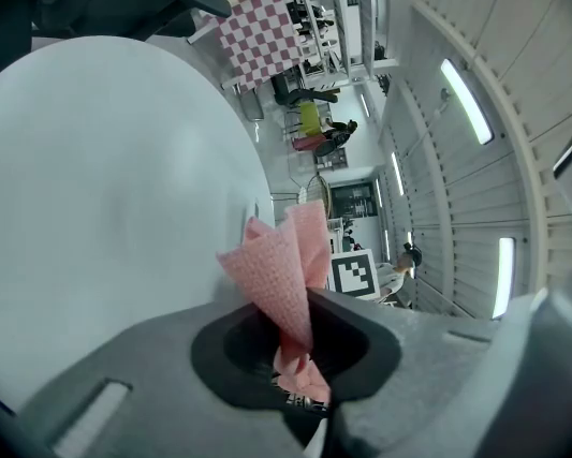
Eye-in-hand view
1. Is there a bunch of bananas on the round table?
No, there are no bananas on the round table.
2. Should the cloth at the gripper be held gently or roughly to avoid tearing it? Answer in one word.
Gently
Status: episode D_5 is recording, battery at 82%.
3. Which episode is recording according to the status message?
Episode D_5
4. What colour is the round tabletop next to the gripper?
The round tabletop is white.
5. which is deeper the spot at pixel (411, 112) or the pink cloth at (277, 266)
The spot at pixel (411, 112)
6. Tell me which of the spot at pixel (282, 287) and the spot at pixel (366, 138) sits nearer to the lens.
The spot at pixel (282, 287)
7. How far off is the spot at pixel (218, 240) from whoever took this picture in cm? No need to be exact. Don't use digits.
Twenty-two centimetres
